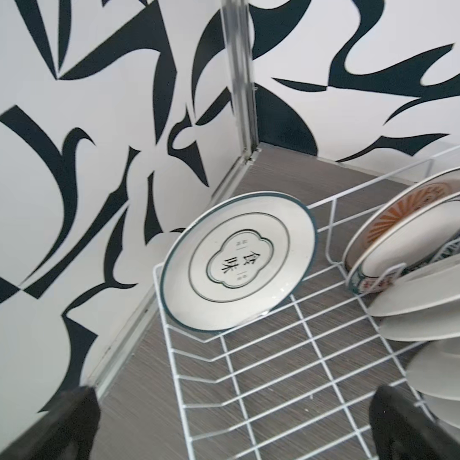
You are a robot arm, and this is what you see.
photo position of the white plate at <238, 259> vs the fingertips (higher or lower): Higher.
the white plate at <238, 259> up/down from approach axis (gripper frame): Down 7.8 cm.
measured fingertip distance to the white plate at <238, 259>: 24.3 cm.
